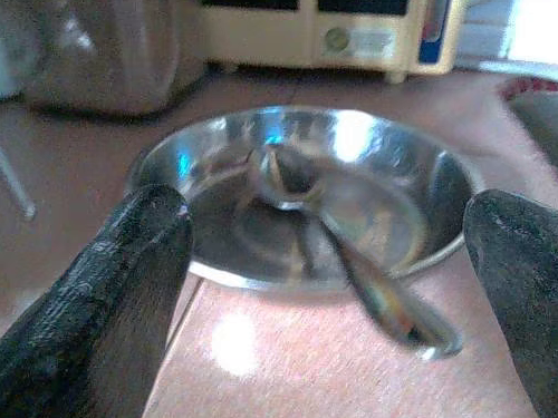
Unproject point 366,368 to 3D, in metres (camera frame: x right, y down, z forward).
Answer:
(0.031, 0.057, 0.158)

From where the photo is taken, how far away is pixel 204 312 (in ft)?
0.591

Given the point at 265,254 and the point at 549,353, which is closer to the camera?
the point at 549,353

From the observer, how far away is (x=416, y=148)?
244mm

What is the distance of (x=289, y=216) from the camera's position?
0.224 metres

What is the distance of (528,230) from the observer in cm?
7.7

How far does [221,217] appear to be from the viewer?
224mm

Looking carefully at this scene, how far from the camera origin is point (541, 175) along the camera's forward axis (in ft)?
0.911

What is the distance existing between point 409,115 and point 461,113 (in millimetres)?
48

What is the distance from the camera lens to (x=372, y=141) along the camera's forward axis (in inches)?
10.10

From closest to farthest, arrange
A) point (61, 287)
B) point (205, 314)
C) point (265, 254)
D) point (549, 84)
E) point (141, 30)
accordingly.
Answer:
1. point (61, 287)
2. point (205, 314)
3. point (265, 254)
4. point (141, 30)
5. point (549, 84)

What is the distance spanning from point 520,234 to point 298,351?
105 mm

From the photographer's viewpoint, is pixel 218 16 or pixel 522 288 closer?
pixel 522 288

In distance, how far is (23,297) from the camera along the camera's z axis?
0.186 m

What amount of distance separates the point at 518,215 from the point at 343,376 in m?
0.096

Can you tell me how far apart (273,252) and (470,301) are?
0.287 ft

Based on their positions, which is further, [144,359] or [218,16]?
[218,16]

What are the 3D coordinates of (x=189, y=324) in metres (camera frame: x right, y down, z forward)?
(-0.034, 0.044, 0.175)

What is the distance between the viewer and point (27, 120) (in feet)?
1.052

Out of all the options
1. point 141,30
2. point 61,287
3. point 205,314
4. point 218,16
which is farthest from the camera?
point 218,16

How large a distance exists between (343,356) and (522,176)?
190mm

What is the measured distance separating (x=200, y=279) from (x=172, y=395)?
0.178ft

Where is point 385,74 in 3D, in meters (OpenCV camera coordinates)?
(0.099, -0.126, 0.406)
